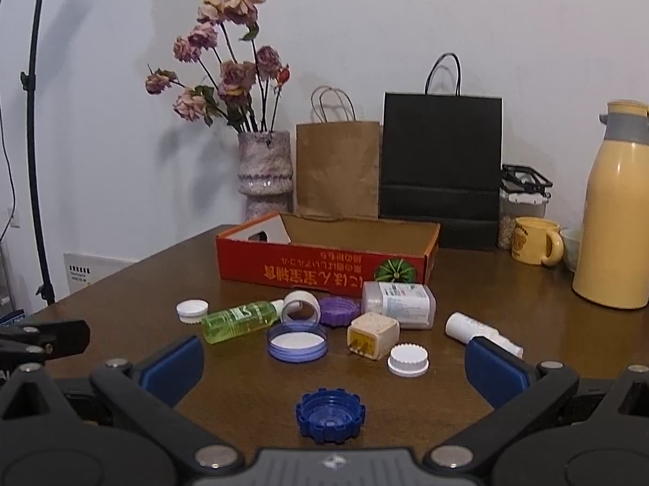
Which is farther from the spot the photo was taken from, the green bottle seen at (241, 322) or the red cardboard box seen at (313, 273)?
The red cardboard box sits farther back.
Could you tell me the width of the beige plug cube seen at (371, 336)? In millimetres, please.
Roughly 54mm.
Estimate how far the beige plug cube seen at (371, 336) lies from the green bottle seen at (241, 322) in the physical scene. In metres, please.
Around 0.148m.
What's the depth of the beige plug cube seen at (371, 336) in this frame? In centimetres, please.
It's 39.9cm away.
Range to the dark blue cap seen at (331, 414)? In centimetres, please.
It's about 30.1cm away.
